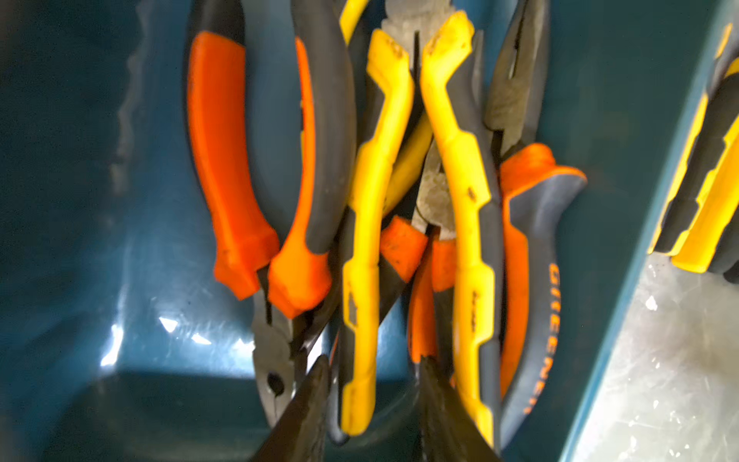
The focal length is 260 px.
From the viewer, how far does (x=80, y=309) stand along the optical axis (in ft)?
0.282

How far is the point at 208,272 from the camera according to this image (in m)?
0.099

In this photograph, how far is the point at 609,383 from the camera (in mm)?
191

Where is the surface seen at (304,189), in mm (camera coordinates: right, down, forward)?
(-19, -9, 74)

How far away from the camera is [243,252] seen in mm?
88

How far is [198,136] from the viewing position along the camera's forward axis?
0.262 feet

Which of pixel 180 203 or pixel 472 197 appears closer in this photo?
pixel 472 197

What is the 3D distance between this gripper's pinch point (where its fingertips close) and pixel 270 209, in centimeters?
6.9

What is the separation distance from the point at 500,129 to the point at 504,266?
0.141 feet

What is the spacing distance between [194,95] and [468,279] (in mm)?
95

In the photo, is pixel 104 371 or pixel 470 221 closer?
pixel 470 221

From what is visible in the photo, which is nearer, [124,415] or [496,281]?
[496,281]

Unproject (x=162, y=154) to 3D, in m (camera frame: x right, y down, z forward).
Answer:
(-0.073, -0.022, 0.089)

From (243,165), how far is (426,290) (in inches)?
3.07

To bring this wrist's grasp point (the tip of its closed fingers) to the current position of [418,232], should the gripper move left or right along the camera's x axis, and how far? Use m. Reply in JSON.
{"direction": "right", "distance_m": 0.017}

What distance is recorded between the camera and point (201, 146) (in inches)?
3.16

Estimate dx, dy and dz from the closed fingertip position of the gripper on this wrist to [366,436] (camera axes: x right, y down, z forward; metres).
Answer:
(-0.002, 0.039, 0.020)

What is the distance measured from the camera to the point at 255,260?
0.091 meters

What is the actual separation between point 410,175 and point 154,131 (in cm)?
9.0

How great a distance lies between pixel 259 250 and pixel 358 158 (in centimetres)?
4.6

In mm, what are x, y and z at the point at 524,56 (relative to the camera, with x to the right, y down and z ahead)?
(48, -50, 82)

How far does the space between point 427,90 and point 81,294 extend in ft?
0.420

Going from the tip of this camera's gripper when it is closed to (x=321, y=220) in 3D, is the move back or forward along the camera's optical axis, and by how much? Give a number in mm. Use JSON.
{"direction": "back", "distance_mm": 20}

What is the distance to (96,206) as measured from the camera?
84 mm

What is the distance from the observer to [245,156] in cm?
9.4
